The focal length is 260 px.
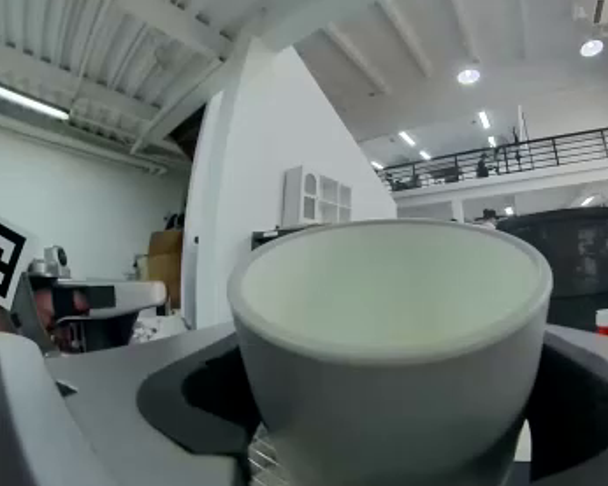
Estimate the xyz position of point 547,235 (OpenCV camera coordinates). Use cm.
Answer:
(82.6, 1.1, 67.3)

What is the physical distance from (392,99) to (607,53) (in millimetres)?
6384

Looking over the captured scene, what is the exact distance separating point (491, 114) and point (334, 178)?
5967 mm

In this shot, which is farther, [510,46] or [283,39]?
[510,46]

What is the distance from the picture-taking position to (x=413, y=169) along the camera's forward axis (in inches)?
286.59

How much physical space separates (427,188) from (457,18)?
458.3 centimetres

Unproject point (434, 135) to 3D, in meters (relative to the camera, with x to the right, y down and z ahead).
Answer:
(4.107, -3.447, 7.363)

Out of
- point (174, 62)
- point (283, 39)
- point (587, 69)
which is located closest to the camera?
point (283, 39)

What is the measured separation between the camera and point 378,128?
25.293ft

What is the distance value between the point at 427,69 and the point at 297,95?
5301 mm

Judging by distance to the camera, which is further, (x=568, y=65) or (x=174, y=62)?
(x=568, y=65)

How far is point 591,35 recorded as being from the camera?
2.341m

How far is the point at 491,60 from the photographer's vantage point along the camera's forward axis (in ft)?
15.801

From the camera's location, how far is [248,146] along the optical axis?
5.582 ft

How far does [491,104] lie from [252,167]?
717.9cm

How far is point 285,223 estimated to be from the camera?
311.5 centimetres

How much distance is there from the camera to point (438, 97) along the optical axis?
625.9 cm

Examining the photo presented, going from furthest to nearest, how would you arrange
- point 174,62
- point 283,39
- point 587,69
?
point 587,69 → point 174,62 → point 283,39

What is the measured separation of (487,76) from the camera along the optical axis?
5.158 meters

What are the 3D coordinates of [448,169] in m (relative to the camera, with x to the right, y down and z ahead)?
(4.017, -2.034, 6.502)

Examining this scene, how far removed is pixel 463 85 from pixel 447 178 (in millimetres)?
2849

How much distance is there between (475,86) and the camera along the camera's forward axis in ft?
18.011
